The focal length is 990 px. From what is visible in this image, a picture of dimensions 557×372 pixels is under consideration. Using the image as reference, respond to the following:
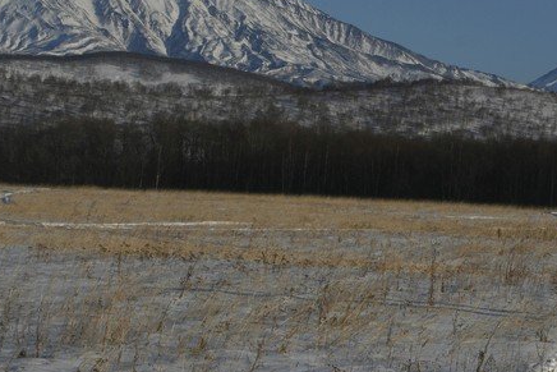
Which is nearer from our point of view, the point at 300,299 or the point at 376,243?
the point at 300,299

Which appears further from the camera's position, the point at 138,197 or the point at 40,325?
the point at 138,197

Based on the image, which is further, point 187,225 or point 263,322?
point 187,225

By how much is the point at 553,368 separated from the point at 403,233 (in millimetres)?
27556

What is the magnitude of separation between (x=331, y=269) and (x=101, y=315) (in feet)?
30.8

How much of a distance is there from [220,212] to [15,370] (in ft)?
141

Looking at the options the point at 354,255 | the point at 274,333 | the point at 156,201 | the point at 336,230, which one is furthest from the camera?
the point at 156,201

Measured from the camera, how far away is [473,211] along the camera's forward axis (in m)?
71.7

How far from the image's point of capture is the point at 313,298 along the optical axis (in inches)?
723

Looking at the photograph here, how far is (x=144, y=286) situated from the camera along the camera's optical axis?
19369mm

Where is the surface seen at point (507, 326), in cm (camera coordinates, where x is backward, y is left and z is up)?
(-1599, -374, -231)

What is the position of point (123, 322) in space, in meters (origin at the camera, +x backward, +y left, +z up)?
(-14.98, 2.24, -1.99)

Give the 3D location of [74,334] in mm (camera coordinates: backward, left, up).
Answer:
(-14191, 2777, -2031)

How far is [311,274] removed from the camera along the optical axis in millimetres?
22756

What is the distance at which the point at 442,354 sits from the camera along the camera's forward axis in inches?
533

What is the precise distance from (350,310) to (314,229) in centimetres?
2389

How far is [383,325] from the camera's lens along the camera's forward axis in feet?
51.0

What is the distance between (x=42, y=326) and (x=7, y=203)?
43.7 m

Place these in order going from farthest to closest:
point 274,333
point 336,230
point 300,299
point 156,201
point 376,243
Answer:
1. point 156,201
2. point 336,230
3. point 376,243
4. point 300,299
5. point 274,333

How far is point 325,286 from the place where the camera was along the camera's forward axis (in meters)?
19.6

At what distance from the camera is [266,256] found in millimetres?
26401

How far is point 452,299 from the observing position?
62.7ft

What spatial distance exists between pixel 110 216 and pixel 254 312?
105ft
